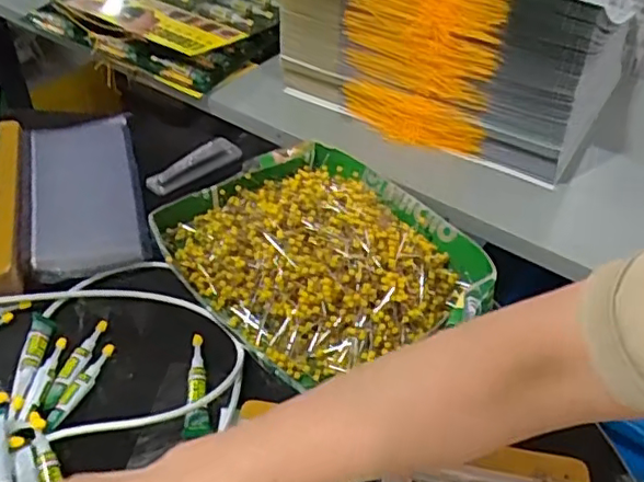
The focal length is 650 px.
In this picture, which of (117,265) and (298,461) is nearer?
(298,461)

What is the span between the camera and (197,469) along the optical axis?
344 mm

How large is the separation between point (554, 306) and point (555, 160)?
388mm

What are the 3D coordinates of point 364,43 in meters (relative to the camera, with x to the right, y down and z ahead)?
(0.046, -0.215, 0.709)

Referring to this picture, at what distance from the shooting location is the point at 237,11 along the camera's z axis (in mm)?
861

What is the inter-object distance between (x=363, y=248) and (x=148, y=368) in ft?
0.640

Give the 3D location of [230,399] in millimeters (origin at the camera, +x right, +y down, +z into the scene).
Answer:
(-67, 115, 474)

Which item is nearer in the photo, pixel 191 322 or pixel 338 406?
pixel 338 406

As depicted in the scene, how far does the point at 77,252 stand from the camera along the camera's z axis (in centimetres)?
56.4

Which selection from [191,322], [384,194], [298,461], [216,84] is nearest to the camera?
[298,461]

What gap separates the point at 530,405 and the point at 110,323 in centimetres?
34.8

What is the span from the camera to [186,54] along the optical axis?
78.4 cm

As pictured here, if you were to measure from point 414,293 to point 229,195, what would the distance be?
20.6 cm

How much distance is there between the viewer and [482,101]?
67.8cm

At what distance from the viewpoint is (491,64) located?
0.653 metres

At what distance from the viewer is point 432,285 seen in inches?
21.53

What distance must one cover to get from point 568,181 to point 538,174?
3.3 centimetres

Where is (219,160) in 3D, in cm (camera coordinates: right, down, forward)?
(-10.9, -8.5, 69.0)

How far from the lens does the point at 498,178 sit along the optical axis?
70.2cm

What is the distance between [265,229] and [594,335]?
0.321m

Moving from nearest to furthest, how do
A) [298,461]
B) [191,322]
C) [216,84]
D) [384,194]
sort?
[298,461], [191,322], [384,194], [216,84]

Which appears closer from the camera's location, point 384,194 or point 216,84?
point 384,194

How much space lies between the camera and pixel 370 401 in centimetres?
33.6
